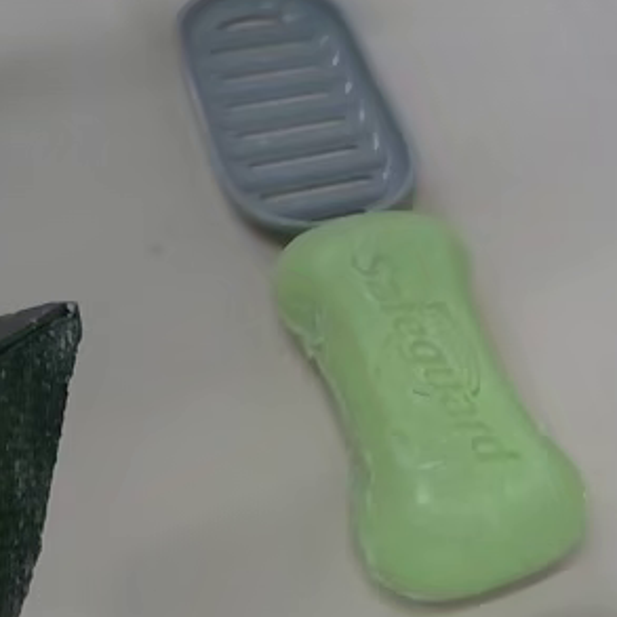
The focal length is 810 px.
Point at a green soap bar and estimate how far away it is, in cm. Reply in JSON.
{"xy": [468, 498], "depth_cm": 15.9}
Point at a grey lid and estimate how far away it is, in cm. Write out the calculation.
Location: (308, 146)
Edges: (204, 128), (374, 78)
Size in the image = sqrt((374 - 204)**2 + (128 - 78)**2) = 177 px
True size ~ 5.3 cm
Depth = focal length * true size / size in the image = 810 * 5.3 / 177 = 24.3 cm
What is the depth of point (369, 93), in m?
0.24
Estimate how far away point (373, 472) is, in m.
0.17
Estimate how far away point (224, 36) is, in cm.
24.6
